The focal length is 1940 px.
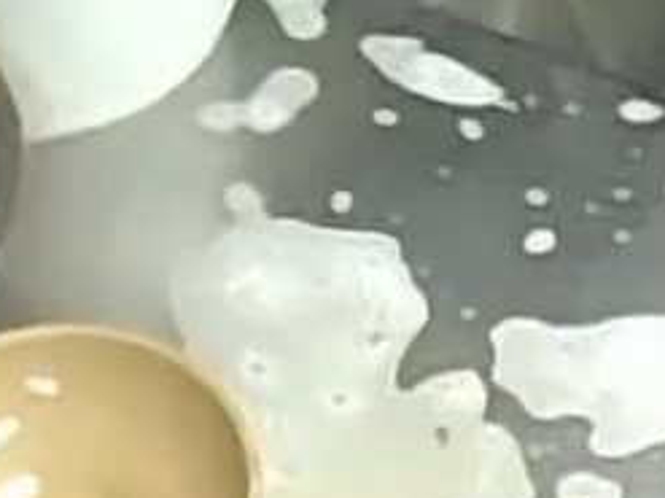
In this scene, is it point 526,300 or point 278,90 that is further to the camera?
point 278,90

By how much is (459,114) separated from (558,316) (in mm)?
127

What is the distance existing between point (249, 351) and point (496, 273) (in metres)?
0.107

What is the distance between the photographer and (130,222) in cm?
86.4

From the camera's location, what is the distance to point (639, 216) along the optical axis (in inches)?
32.58

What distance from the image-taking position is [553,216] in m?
0.834

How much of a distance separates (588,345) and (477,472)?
7.6 cm

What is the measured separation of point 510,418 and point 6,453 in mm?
195

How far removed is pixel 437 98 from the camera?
2.905 feet

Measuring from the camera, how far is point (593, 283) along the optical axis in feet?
2.634

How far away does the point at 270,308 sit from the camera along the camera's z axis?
80.2cm

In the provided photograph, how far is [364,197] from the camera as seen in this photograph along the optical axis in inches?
33.12

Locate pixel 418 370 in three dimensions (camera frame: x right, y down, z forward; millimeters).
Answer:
(34, 48, 775)

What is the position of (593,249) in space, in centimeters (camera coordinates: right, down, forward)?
(10.6, 0.0, 82.0)

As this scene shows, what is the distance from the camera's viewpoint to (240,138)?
34.01 inches

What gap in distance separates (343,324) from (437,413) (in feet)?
0.192

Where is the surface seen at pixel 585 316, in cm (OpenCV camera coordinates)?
(10.0, 2.7, 79.2)

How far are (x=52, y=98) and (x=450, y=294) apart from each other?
8.75 inches

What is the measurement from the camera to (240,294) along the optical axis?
810 mm
